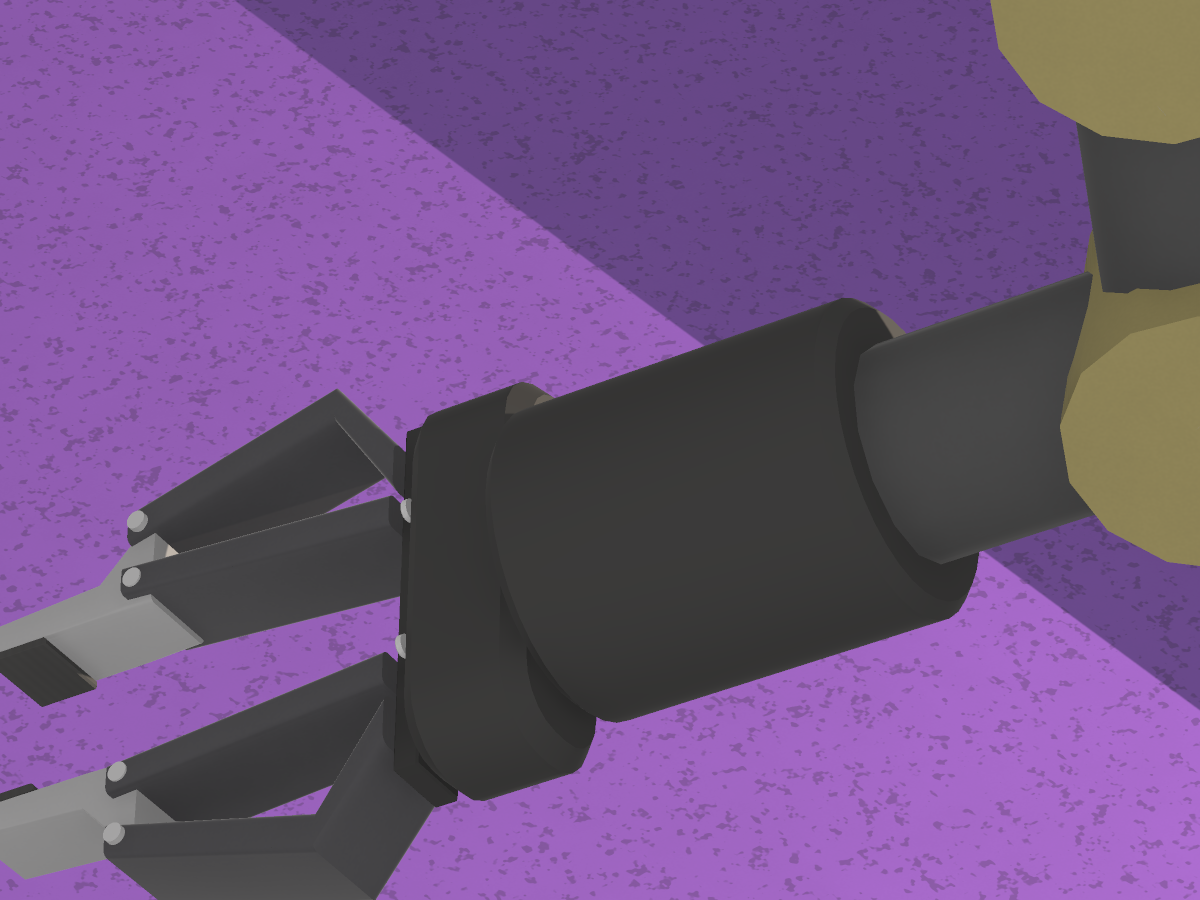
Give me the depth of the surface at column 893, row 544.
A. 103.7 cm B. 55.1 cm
A.

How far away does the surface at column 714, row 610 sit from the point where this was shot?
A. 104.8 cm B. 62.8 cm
A.

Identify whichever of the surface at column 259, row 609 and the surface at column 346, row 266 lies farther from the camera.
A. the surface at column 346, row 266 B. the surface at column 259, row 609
A.

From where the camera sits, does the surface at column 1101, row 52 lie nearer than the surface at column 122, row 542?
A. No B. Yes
B.

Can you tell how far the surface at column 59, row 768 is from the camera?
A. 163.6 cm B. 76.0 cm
A.

